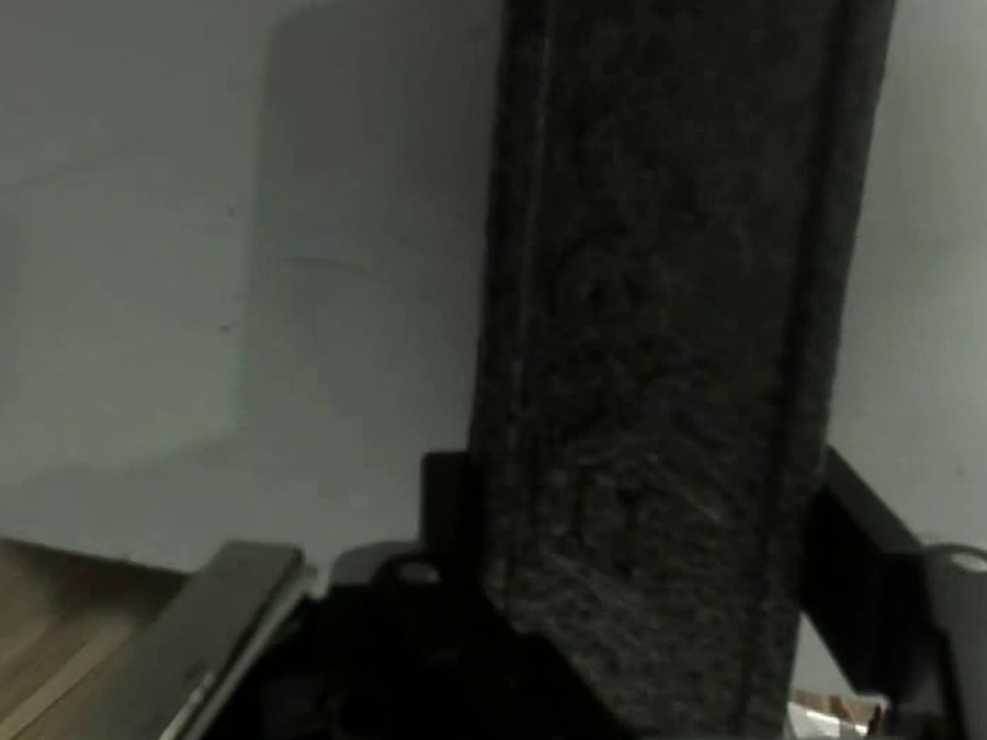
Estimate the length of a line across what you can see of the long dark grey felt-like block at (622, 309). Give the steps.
True size ≈ 4.9 cm
Edges: (485, 298), (837, 327)
Size in the image = √((837 - 485)² + (327 - 298)²) = 353 px
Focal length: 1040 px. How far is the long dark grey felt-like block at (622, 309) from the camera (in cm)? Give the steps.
Distance = focal length × true size / size in the image = 1040 × 4.9 / 353 = 14.4 cm
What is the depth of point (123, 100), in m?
0.20
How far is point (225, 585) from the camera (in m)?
0.12
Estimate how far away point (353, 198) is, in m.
0.20
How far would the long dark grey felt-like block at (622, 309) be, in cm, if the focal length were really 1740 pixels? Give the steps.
Distance = focal length × true size / size in the image = 1740 × 4.9 / 353 = 24.2 cm
